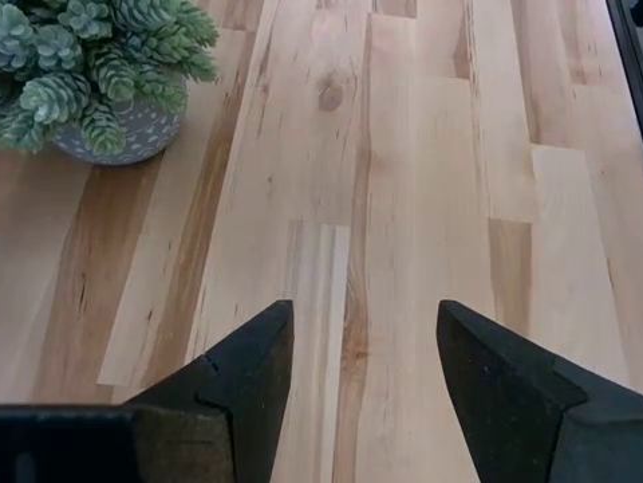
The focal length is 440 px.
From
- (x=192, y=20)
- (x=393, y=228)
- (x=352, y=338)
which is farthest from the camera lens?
(x=393, y=228)

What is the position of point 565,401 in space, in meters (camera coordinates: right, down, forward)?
(0.035, 0.023, 0.060)

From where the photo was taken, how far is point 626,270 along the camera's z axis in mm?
286

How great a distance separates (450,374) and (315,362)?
6.27 inches

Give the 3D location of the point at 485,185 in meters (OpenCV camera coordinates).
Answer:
(0.118, -0.040, 0.307)

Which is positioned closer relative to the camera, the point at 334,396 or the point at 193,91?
the point at 334,396

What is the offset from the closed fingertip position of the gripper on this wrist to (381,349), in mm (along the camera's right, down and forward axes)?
(22, 43, 144)

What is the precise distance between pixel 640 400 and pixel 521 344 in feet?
0.07

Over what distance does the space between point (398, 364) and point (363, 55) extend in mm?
245

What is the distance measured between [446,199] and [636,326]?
0.477 feet

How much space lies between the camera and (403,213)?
292 millimetres

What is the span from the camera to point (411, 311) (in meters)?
0.26

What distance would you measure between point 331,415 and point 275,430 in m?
0.16

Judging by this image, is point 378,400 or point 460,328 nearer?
point 460,328

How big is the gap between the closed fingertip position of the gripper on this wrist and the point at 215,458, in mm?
64

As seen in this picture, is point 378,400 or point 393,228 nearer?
point 378,400

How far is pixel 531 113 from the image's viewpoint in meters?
0.34

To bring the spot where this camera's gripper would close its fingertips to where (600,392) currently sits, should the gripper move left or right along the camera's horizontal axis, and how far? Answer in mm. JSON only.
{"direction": "right", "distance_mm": 28}

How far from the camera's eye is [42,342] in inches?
9.54

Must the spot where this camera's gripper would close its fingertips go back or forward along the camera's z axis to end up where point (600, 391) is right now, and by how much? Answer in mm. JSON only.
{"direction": "back", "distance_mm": 47}

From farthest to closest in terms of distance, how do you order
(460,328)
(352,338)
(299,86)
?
(299,86)
(352,338)
(460,328)

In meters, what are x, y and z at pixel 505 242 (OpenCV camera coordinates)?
(0.124, 0.000, 0.289)

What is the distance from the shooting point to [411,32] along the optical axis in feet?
1.21

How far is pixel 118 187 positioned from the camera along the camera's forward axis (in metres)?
0.29

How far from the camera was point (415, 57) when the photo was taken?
0.36 metres

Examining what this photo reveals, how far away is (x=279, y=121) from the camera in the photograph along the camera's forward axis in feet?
1.04
